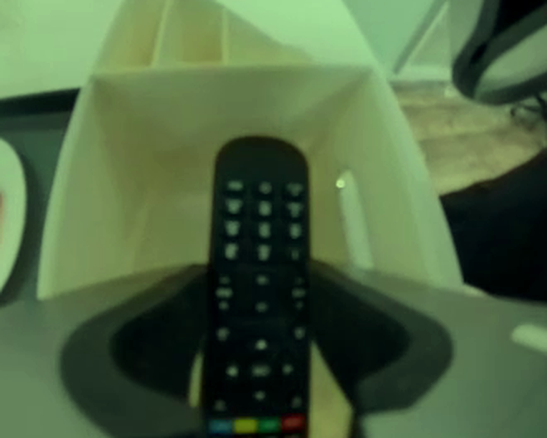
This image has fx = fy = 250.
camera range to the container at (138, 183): 5.0in
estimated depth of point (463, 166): 45.0in
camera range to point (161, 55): 3.2in
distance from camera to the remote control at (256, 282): 4.2in
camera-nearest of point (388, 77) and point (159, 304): Point (159, 304)
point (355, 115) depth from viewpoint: 4.2in
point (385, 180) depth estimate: 3.7in
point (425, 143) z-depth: 44.9in
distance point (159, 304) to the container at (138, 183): 3.3in
